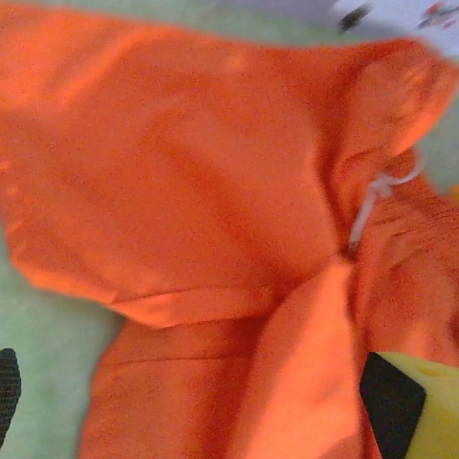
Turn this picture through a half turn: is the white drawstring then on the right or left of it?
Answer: left
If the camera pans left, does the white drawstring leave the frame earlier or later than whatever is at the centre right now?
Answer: earlier
